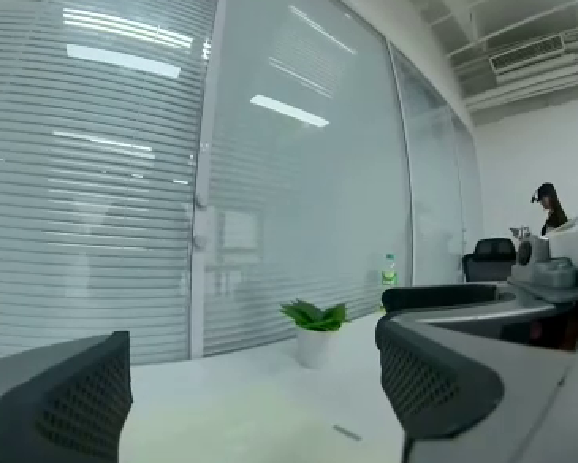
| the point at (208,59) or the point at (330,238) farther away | the point at (330,238) |
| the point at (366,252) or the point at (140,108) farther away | the point at (366,252) |
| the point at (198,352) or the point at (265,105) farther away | the point at (265,105) |
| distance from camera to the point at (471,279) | 1.611 m |
